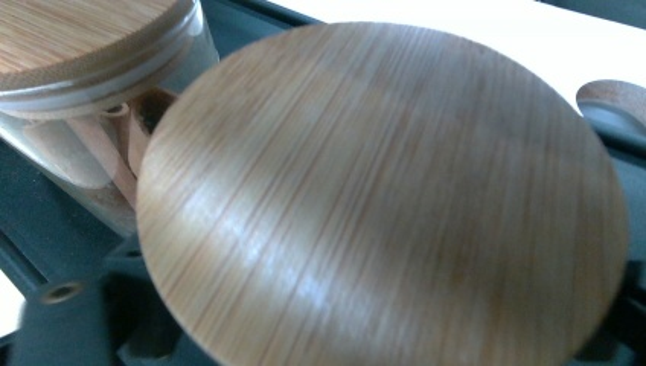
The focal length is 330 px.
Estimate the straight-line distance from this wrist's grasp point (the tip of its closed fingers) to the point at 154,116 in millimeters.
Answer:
63

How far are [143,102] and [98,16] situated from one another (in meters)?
0.020

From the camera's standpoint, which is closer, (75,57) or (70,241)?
(75,57)

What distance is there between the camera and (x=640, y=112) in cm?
18.9

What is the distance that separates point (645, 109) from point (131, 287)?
0.262 m

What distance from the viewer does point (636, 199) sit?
0.467 ft

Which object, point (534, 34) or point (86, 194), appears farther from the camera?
point (534, 34)

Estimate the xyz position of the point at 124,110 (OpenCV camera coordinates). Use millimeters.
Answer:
(-49, -18, 81)

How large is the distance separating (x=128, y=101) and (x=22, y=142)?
34 mm

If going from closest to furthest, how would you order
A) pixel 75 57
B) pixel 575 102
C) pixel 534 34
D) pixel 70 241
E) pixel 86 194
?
pixel 75 57 < pixel 86 194 < pixel 70 241 < pixel 575 102 < pixel 534 34

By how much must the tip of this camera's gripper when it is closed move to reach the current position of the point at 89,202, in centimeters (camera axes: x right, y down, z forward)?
(-9.1, 0.0, 0.3)

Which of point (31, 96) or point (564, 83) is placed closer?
point (31, 96)

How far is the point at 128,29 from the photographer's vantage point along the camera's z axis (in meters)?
0.069

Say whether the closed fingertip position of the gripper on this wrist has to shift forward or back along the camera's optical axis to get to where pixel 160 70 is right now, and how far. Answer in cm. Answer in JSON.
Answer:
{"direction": "back", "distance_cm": 3.3}

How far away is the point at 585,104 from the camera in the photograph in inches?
7.49

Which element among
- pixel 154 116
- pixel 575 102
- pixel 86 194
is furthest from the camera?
pixel 575 102

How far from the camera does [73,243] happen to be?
13.5cm

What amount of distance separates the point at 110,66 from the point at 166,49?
13 mm

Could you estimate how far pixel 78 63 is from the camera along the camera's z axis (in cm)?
6.5

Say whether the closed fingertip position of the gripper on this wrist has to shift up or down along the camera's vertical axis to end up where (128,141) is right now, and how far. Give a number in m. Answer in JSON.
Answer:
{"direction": "up", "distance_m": 0.018}

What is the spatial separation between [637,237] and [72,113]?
7.76 inches

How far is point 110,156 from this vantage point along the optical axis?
96 millimetres

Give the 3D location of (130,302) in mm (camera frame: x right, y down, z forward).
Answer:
(-42, 26, 72)

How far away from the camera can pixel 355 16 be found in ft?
0.787

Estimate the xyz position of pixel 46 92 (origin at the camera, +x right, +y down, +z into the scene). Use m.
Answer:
(-0.057, -0.019, 0.068)

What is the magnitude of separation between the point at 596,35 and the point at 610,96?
0.054 m

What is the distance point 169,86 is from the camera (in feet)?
0.265
